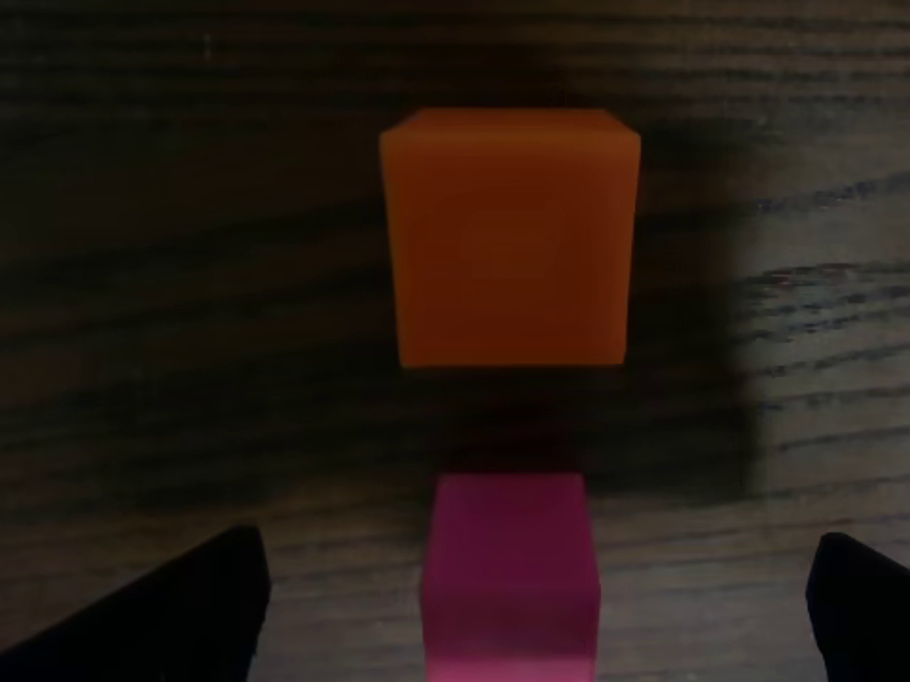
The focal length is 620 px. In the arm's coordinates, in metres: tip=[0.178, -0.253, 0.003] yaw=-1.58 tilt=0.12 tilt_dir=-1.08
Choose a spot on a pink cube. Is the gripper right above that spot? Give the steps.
Pink cube: at (512, 580)
Spot straight below the gripper: (532, 569)
Offset right in the image ≈ -0.003 m
Offset up in the image ≈ 0.007 m
Image right, in the arm's axes = (cos(yaw), sin(yaw)) = (cos(-1.58), sin(-1.58)) = (-0.009, -1.000)
Image up, in the arm's axes = (-sin(yaw), cos(yaw)) = (1.000, -0.009)
Move = offset right × image right + offset up × image up = -0.003 × (-0.009, -1.000) + 0.007 × (1.000, -0.009) = (0.007, 0.003) m
Target = tip + move = (0.178, -0.253) + (0.007, 0.003) = (0.185, -0.250) m
Distance to move = √(0.007² + 0.003²) = 0.008 m
Lined up (within 0.02 m)? 0.008 < 0.02, so yes
